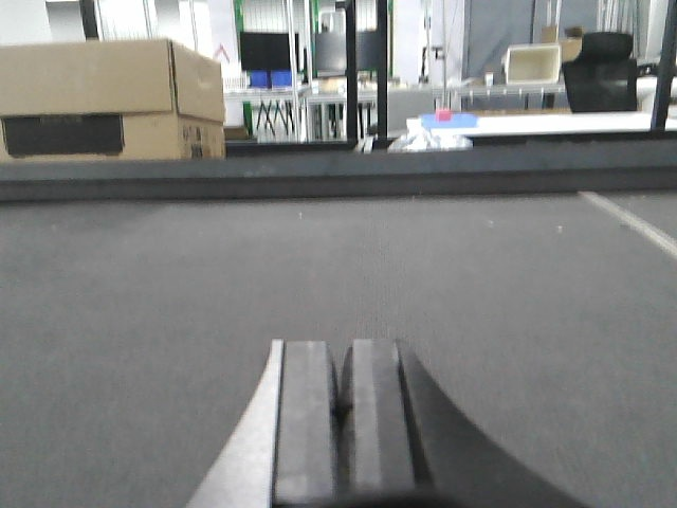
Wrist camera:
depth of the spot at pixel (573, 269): 59.8 centimetres
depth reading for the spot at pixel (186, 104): 100.5 centimetres
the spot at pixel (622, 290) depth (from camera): 54.0 centimetres
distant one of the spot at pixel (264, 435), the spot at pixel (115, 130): the spot at pixel (115, 130)
